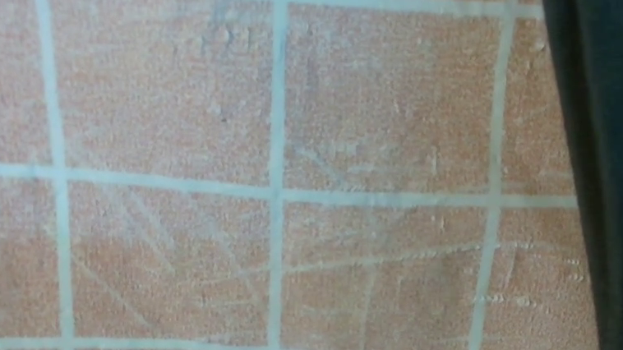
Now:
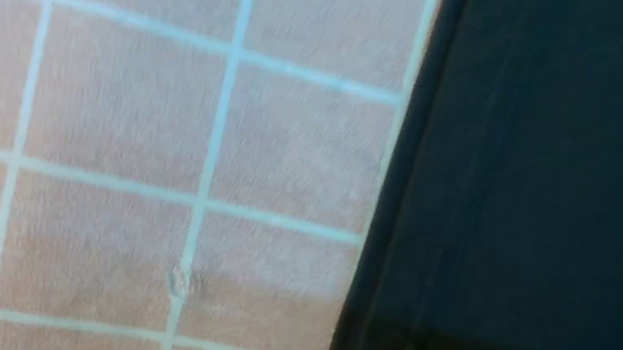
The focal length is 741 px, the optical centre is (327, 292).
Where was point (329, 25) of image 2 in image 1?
out of view
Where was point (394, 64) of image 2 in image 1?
out of view
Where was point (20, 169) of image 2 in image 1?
out of view
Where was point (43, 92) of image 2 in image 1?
out of view
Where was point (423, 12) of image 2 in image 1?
out of view
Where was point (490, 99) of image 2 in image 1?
out of view
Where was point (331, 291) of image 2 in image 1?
out of view
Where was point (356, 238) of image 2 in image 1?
out of view
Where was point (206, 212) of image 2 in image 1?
out of view
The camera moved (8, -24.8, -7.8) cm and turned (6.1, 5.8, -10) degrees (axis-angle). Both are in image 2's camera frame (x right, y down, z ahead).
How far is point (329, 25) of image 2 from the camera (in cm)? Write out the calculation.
In image 1: out of view, so can't triangulate
Estimated depth ≈ 19.7 cm
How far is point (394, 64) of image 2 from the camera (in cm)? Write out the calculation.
In image 1: out of view, so can't triangulate
Estimated depth ≈ 20.1 cm
